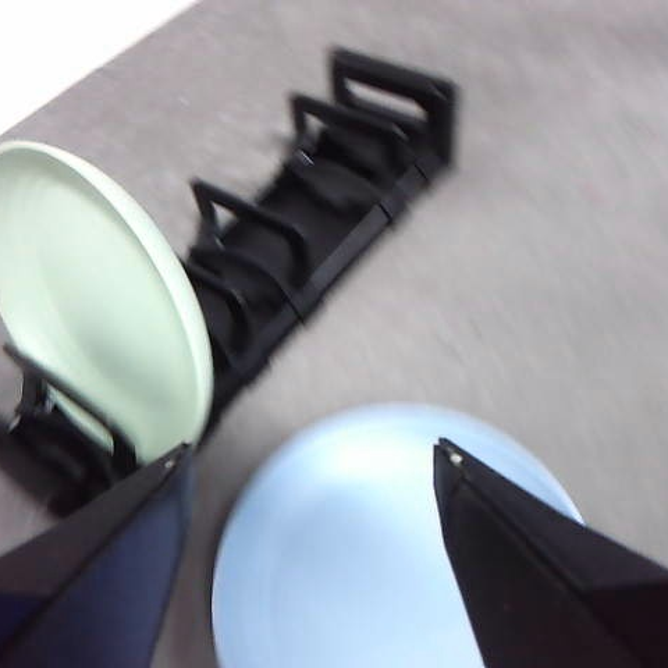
Determine how far the end effector tips are from the light green plate at pixel [91, 291]. Report lengths in centimeters. Format: JSON
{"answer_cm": 29.8}
Compute the distance along the gripper's forward axis from the finger tips to the blue plate at pixel [333, 576]. Report lengths in centimeters. Format: JSON
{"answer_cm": 16.9}
How far do I shift left or right to line up with the blue plate at pixel [333, 576], in centimeters? Format: JSON Use signs: + is right.
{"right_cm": 1.1}
